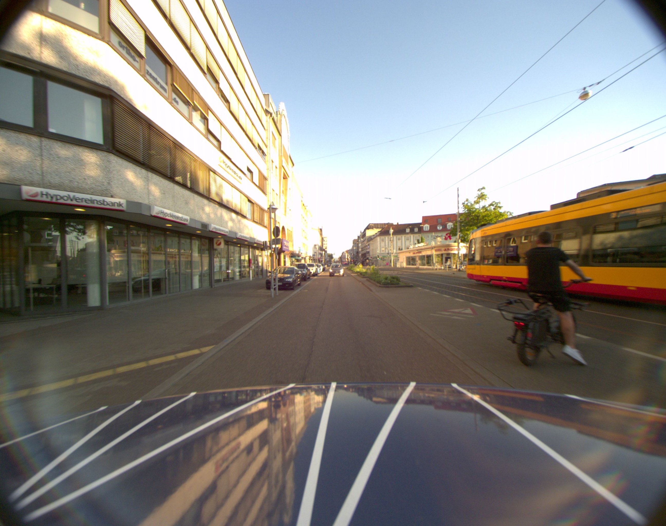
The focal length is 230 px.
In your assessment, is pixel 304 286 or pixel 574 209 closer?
pixel 574 209

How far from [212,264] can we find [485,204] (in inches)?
1219

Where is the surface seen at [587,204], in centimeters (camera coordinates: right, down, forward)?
(797, -192, 735)

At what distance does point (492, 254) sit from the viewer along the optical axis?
12182 mm

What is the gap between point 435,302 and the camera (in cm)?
867

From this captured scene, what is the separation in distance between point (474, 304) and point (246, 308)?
8.12m

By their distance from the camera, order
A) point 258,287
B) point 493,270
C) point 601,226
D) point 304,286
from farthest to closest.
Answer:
point 304,286 > point 258,287 > point 493,270 > point 601,226

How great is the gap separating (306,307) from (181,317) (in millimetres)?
4041

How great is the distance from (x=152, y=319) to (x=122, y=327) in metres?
0.77

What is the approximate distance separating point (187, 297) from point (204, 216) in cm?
425

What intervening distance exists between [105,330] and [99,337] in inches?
22.9

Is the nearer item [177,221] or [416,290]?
[177,221]

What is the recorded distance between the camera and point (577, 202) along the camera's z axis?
7.99 m

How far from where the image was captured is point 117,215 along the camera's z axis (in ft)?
22.1

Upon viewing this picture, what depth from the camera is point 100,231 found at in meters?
7.39

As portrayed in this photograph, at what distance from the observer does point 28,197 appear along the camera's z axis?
558 centimetres

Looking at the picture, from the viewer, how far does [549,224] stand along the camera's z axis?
868 centimetres

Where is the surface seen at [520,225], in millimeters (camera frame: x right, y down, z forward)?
(7976, -1704, 10002)

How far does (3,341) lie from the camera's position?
5123mm

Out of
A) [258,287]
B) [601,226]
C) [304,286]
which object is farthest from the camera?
[304,286]

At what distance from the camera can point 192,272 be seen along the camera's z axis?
477 inches

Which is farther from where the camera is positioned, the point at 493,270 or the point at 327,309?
the point at 493,270

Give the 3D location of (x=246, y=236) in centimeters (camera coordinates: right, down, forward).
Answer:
(-676, -225, 1794)
